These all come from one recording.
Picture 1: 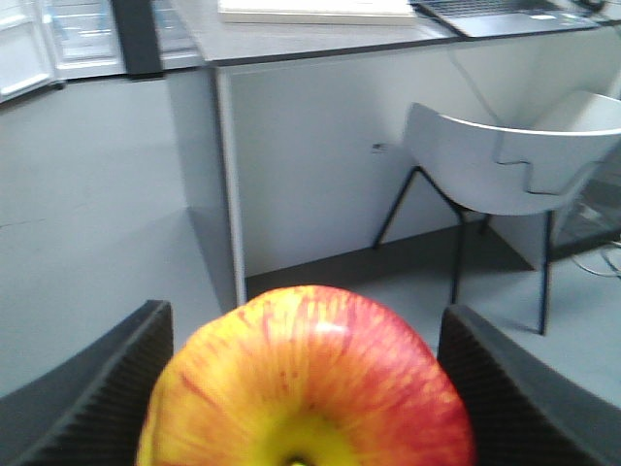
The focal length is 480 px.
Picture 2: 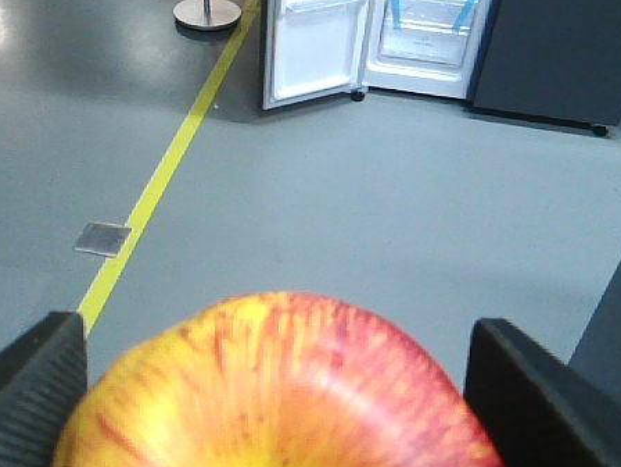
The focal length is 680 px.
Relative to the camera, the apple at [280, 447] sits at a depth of 9 centimetres.
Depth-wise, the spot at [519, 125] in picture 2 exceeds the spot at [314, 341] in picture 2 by 223 centimetres.
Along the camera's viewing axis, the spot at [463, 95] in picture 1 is 158 centimetres out.
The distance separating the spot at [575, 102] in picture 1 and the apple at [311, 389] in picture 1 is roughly 164 centimetres.
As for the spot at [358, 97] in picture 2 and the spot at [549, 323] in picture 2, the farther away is the spot at [358, 97] in picture 2.
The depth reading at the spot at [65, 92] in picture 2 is 230 centimetres.
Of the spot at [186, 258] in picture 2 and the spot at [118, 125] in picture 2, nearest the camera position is the spot at [186, 258] in picture 2.
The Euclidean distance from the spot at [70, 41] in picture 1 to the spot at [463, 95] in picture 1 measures 231 centimetres.
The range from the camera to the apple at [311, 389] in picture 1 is 9 centimetres.
